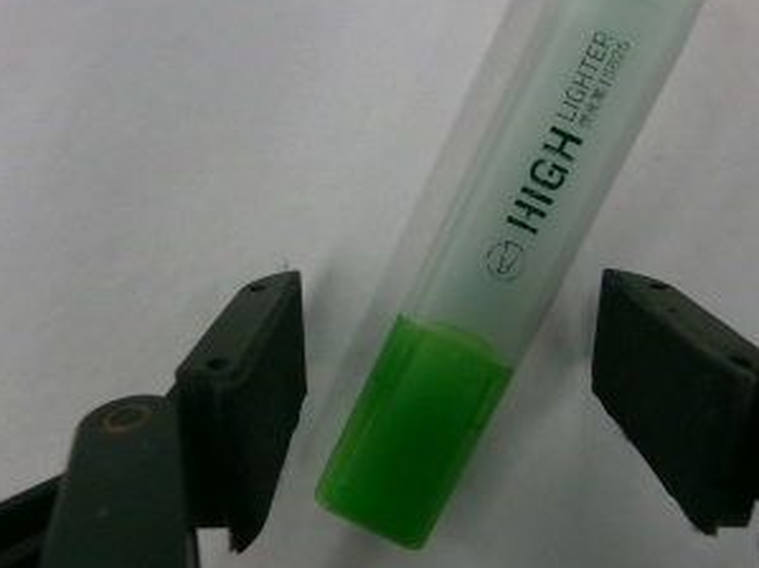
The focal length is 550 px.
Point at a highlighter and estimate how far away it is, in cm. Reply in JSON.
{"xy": [610, 34], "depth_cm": 9.5}
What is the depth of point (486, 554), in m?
0.115
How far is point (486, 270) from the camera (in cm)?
9.8
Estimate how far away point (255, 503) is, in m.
0.070
